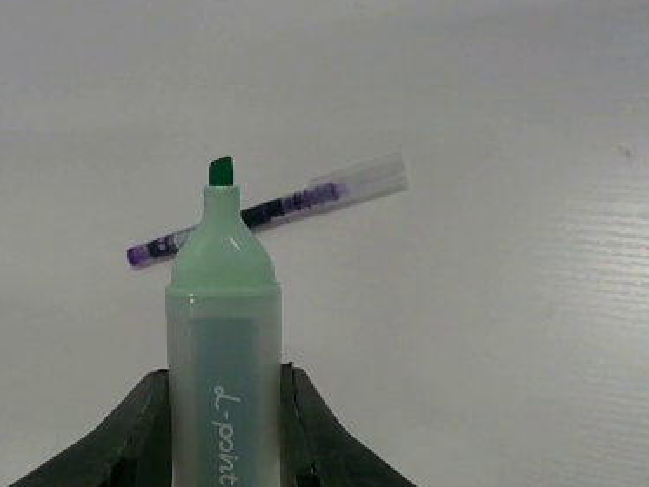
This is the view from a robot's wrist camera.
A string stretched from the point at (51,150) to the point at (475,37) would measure nine inches.
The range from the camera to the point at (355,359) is eleven inches.
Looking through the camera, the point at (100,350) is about thirteen inches away.
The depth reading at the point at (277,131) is thirteen inches.
